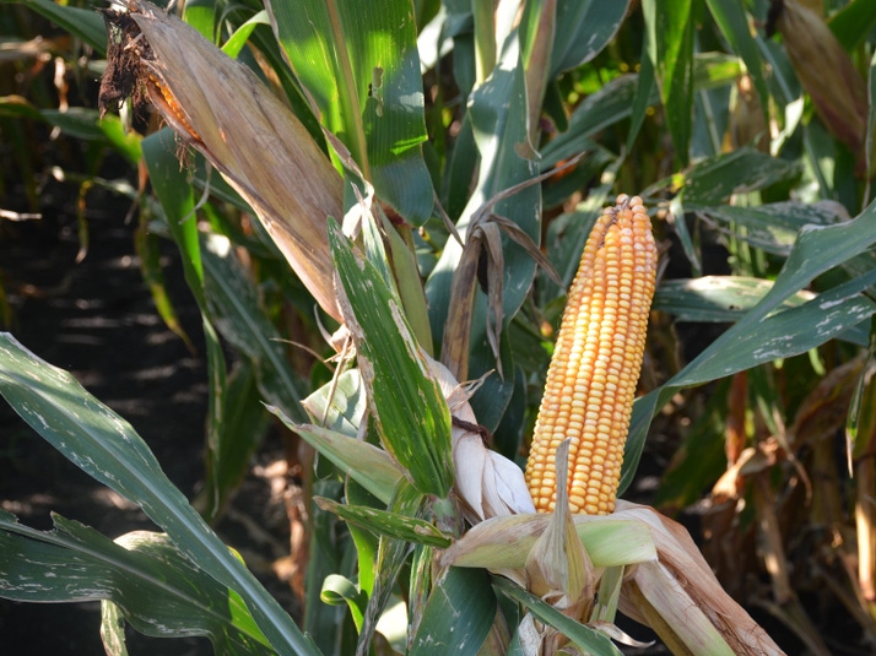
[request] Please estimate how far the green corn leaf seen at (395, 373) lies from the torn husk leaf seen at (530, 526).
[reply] Close to 4.3 inches.
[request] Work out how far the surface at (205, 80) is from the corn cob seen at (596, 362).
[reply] roughly 11.0 inches
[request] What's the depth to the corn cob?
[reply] 32.5 inches, roughly.
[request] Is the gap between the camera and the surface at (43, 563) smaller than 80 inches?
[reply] yes
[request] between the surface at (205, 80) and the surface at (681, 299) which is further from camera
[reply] Farther: the surface at (681, 299)
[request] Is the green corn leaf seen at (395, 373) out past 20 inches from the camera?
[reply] yes
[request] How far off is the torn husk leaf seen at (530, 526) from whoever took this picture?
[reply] The camera is 29.8 inches from the torn husk leaf seen at (530, 526).
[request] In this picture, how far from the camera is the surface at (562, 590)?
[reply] About 30.0 inches from the camera.
